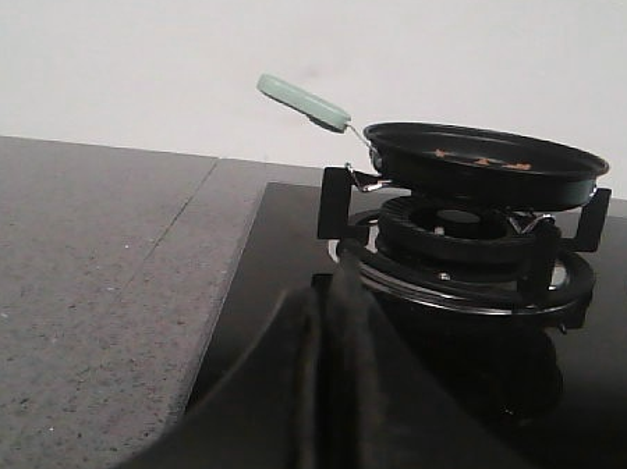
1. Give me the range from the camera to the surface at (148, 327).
14.5 in
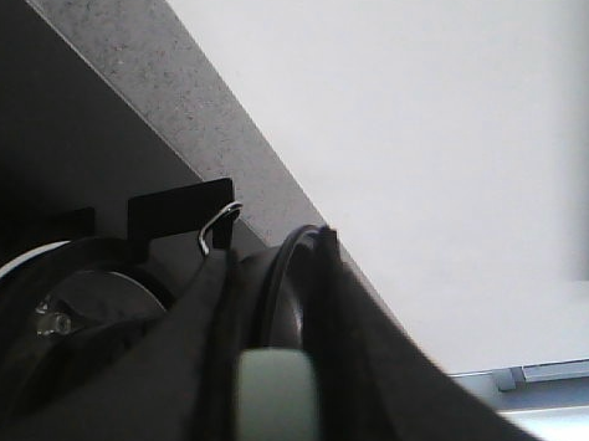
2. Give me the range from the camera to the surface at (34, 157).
9.6 in
